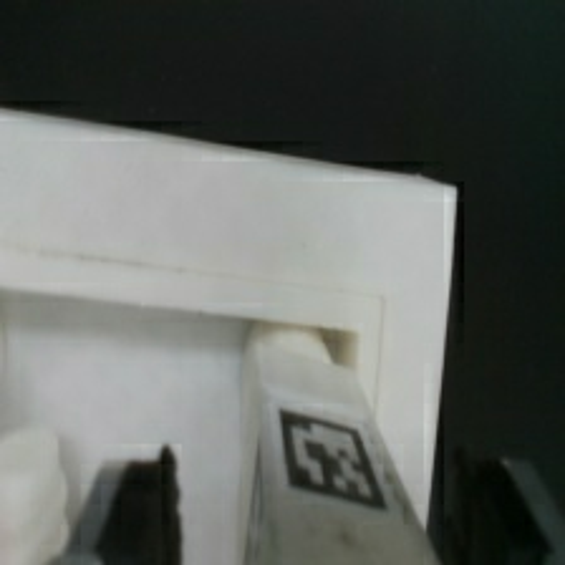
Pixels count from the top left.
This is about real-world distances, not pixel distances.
What's the length of the vector from pixel [64, 195] to pixel [29, 326]? Tell me briefly. Roughly 5 cm.
Depth of pixel [29, 326] from the viewer? Tell me briefly. Its depth is about 14 cm.
Less than 5 cm between the lens and pixel [61, 187]? True or false? false
What is the depth value of pixel [64, 195]? Tell me briefly. Around 11 cm.
Are the camera and pixel [510, 417] less than 34 cm apart? True or false? true
Where along the depth axis is pixel [515, 409], counting from the camera? Tell me briefly. Estimated at 16 cm.
Depth estimate for pixel [87, 331], please. Tell me briefly. Pixel [87, 331] sits about 14 cm away.
